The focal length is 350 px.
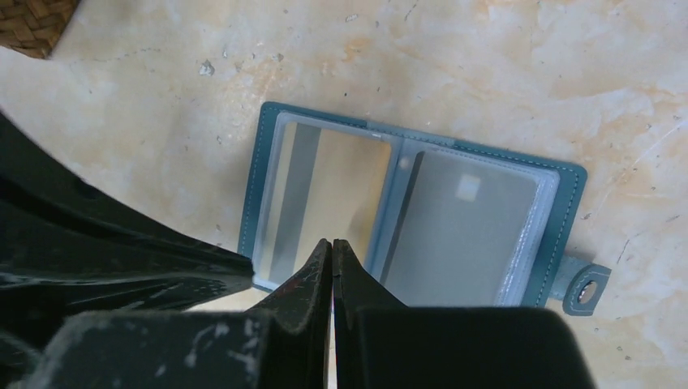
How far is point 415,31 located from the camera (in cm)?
16.4

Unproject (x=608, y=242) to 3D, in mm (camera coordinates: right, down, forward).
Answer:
(118, 21, 155)

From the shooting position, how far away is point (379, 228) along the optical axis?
174mm

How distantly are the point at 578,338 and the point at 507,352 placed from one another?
17.1 cm

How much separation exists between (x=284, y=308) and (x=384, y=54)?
135 millimetres

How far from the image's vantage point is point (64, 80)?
0.718 feet

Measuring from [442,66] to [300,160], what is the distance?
81 millimetres

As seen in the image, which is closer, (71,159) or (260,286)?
(260,286)

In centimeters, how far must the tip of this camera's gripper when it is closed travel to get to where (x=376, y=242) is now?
3.4

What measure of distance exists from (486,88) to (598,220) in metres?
0.078

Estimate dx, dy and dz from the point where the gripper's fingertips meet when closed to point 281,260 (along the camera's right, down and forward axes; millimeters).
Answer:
(-30, 14, 40)

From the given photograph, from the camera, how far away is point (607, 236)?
0.155 m

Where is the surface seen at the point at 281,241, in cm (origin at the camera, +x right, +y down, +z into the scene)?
(-3.4, 2.4, 18.7)

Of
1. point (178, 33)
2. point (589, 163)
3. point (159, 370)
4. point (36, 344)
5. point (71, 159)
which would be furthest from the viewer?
point (71, 159)

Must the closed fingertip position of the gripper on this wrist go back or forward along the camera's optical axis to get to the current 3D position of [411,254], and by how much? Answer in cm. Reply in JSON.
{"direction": "forward", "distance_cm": 2.7}

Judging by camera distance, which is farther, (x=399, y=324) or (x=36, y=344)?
(x=36, y=344)

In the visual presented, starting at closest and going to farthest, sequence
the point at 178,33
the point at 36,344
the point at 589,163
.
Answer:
the point at 36,344
the point at 589,163
the point at 178,33

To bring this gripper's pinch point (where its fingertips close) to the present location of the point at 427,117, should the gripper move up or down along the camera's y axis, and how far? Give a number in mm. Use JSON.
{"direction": "up", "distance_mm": 58}

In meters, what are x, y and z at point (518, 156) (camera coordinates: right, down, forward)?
(0.079, -0.018, 0.159)

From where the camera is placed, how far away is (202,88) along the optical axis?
0.196 m

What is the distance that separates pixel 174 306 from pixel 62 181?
0.070m

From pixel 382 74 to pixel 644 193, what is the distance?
127 millimetres

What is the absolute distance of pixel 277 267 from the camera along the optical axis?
19.1 cm

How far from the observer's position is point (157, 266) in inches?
5.06

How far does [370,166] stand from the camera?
169 millimetres

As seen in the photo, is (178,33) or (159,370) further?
(178,33)

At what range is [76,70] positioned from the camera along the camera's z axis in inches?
8.48
